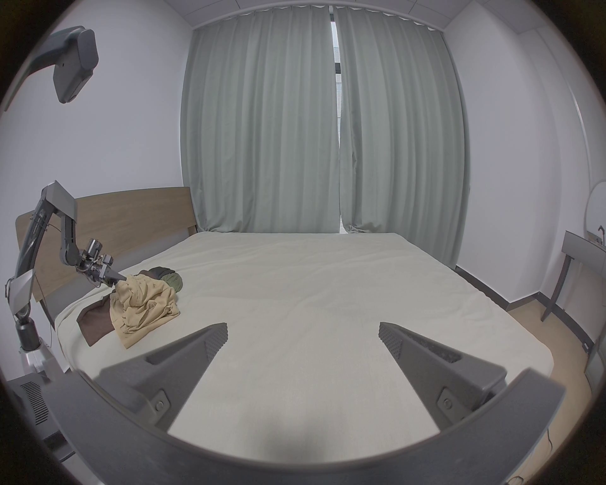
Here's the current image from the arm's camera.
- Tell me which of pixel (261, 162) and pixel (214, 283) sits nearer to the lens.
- Pixel (214, 283)
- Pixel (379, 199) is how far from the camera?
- 132cm
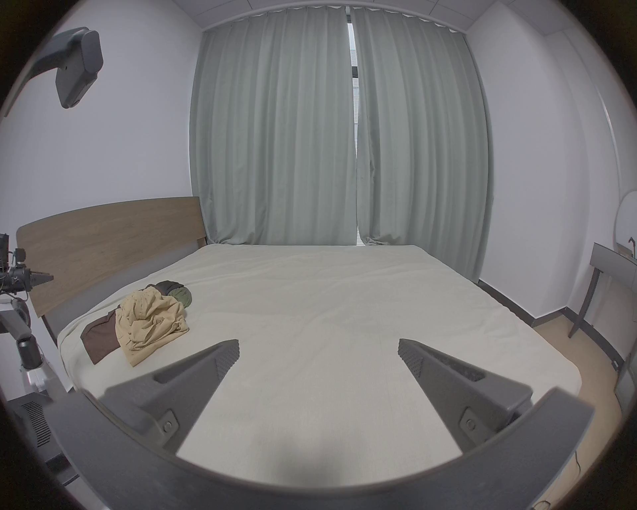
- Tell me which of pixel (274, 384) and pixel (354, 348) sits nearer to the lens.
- Pixel (274, 384)
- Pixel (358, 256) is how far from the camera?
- 116cm
